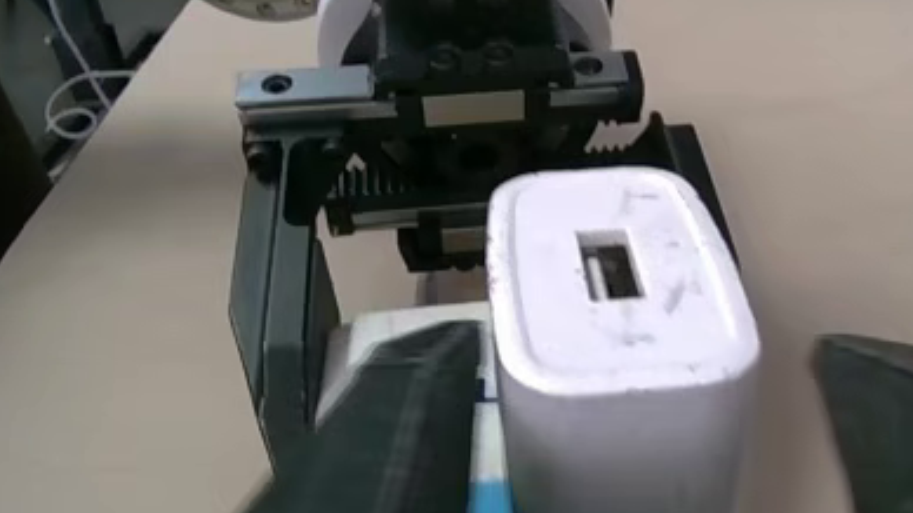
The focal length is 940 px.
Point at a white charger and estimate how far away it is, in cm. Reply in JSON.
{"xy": [627, 349], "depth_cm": 8.1}
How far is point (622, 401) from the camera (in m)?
0.079
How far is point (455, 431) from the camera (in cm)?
8.5
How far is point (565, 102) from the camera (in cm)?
16.7
